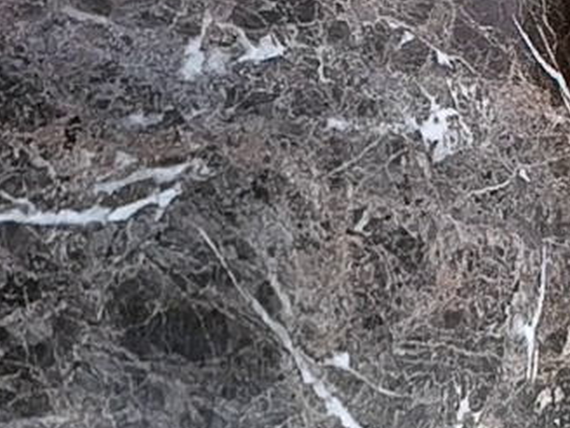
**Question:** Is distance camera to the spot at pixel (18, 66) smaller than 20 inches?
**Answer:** yes

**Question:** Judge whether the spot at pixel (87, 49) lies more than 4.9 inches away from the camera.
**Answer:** yes

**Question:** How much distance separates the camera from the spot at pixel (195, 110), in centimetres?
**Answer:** The depth of the spot at pixel (195, 110) is 20.7 centimetres.

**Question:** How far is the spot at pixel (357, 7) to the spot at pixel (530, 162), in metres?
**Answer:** The direct distance between the spot at pixel (357, 7) and the spot at pixel (530, 162) works out to 0.126 metres.

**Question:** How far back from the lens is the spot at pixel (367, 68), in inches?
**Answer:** In this image, the depth of the spot at pixel (367, 68) is roughly 9.7 inches.

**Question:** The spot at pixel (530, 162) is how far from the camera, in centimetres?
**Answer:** The range from the camera to the spot at pixel (530, 162) is 29.7 centimetres.

